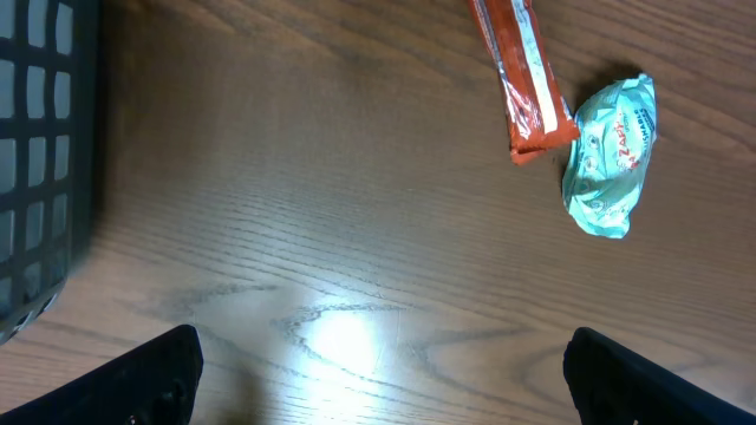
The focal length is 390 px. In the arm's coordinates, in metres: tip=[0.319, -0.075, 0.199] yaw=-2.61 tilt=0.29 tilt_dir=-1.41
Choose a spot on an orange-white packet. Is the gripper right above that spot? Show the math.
Orange-white packet: pixel (541, 123)
Where the gripper would land: (350, 206)
Gap right in the picture ~ 0.136 m
Gap up in the picture ~ 0.065 m
Picture right, in the arm's axes = (cos(yaw), sin(yaw)) = (cos(-2.61), sin(-2.61)) = (-0.862, -0.507)
Picture up, in the arm's axes = (-sin(yaw), cos(yaw)) = (0.507, -0.862)
Move = gap right * picture right + gap up * picture up = 0.136 * (-0.862, -0.507) + 0.065 * (0.507, -0.862) = (-0.084, -0.125) m
Target = tip + move = (0.319, -0.075) + (-0.084, -0.125) = (0.235, -0.200) m
Distance to move = sqrt((-0.084)**2 + (-0.125)**2) = 0.151 m
Lined up (within 0.02 m)? 0.151 >= 0.02, so no
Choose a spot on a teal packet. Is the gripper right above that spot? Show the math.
Teal packet: pixel (610, 157)
Where the gripper would land: (350, 206)
Gap right in the picture ~ 0.187 m
Gap up in the picture ~ 0.041 m
Picture right, in the arm's axes = (cos(yaw), sin(yaw)) = (cos(-2.61), sin(-2.61)) = (-0.862, -0.507)
Picture up, in the arm's axes = (-sin(yaw), cos(yaw)) = (0.507, -0.862)
Move = gap right * picture right + gap up * picture up = 0.187 * (-0.862, -0.507) + 0.041 * (0.507, -0.862) = (-0.140, -0.130) m
Target = tip + move = (0.319, -0.075) + (-0.140, -0.130) = (0.179, -0.205) m
Distance to move = sqrt((-0.140)**2 + (-0.130)**2) = 0.191 m
Lined up (within 0.02 m)? 0.191 >= 0.02, so no
